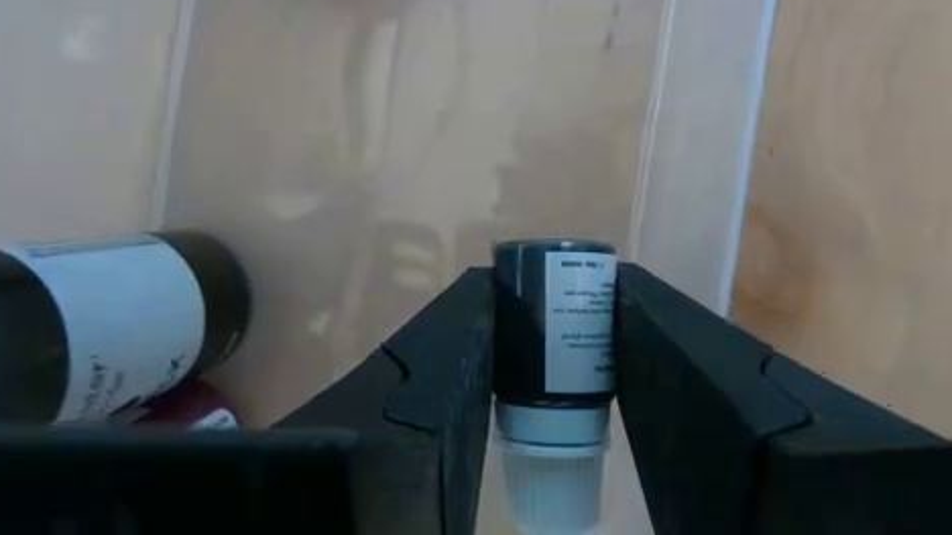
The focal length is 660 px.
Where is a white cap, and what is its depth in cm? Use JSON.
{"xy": [552, 436], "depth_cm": 9.1}
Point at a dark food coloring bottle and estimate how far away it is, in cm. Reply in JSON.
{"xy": [49, 332], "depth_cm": 9.9}
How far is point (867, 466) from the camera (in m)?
0.043
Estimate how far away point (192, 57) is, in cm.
16.8
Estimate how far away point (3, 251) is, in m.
0.104
